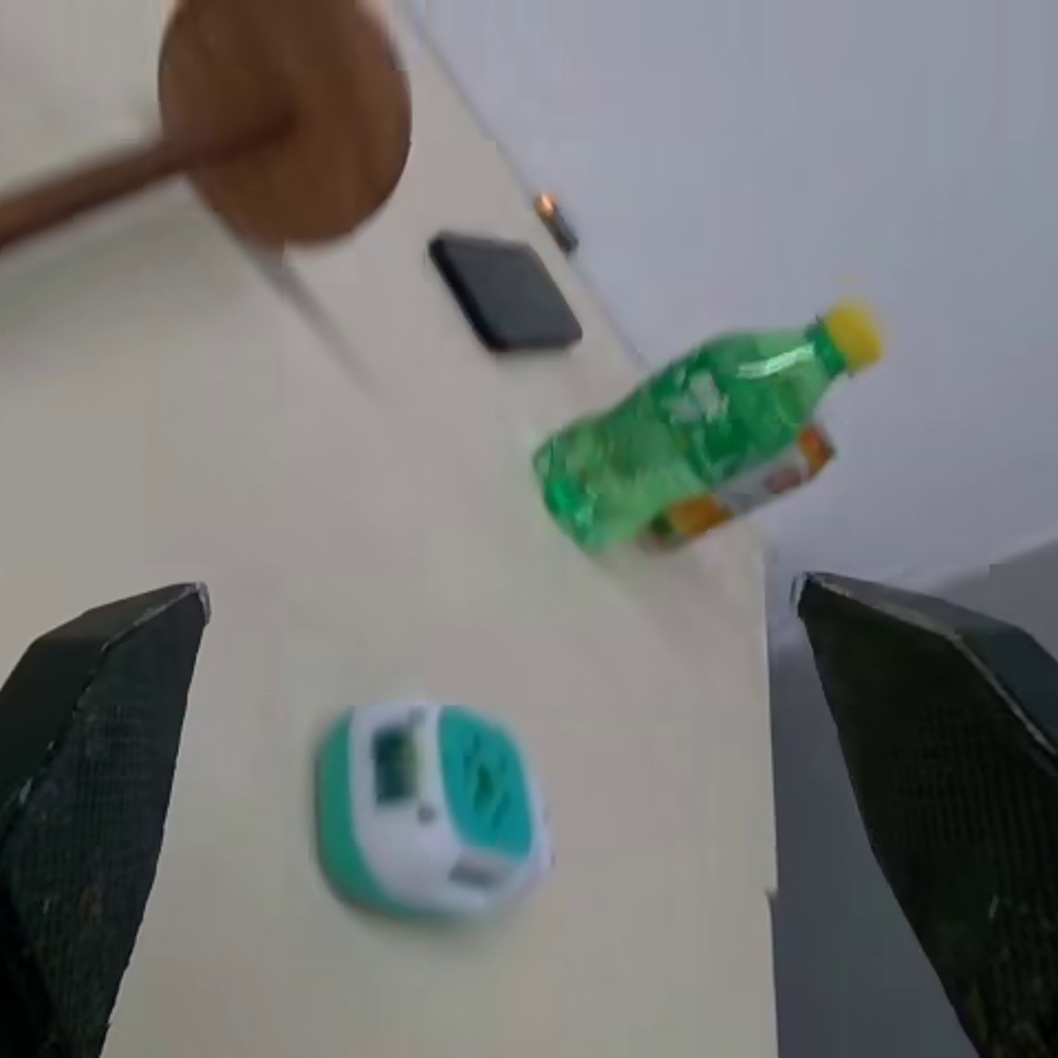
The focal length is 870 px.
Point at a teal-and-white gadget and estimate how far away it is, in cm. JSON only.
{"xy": [433, 821], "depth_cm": 20.5}
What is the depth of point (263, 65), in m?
0.26
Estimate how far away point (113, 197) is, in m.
0.21
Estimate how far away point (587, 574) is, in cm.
43.4
